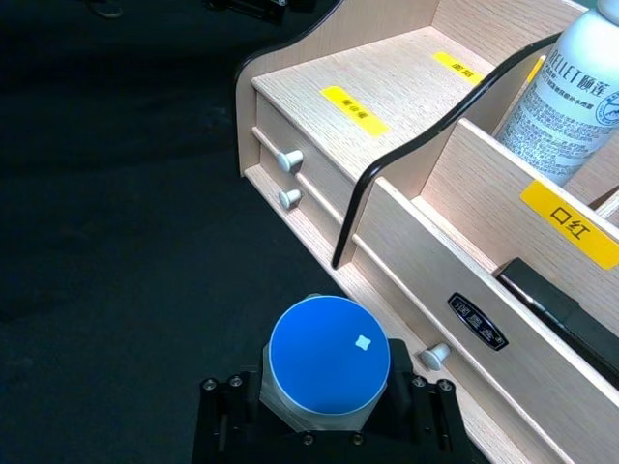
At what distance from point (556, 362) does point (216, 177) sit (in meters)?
0.243

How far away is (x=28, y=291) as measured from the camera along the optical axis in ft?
0.746

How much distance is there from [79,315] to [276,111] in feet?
0.553

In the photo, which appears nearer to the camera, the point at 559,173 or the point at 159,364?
the point at 559,173

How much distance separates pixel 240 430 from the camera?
0.388 ft

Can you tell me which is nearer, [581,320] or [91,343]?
[581,320]

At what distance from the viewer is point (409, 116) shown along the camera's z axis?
0.762ft

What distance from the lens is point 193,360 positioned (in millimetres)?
214

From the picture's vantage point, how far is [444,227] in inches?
9.19

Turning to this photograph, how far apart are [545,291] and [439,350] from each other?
2.41 inches

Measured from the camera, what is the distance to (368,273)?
0.792ft

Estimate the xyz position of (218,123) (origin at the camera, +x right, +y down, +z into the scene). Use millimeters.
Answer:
(-78, -96, 335)

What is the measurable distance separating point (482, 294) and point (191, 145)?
0.816 ft

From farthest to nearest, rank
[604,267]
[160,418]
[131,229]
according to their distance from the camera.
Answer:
1. [131,229]
2. [160,418]
3. [604,267]

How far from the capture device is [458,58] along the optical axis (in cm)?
28.3

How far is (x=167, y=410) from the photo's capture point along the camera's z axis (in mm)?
197

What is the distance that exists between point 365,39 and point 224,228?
0.170m

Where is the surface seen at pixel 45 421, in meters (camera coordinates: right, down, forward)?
(-0.131, 0.095, 0.190)

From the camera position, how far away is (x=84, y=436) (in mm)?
188

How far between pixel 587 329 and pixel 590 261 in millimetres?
33

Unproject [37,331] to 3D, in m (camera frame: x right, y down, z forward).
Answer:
(-0.153, 0.056, 0.214)

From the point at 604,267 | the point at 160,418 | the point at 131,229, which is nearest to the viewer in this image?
the point at 604,267
